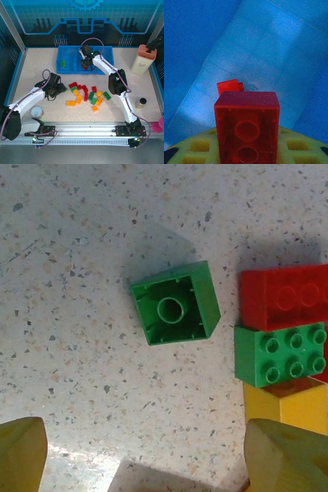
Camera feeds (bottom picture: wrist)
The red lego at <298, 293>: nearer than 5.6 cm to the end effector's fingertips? No
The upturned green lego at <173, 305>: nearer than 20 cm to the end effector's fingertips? Yes
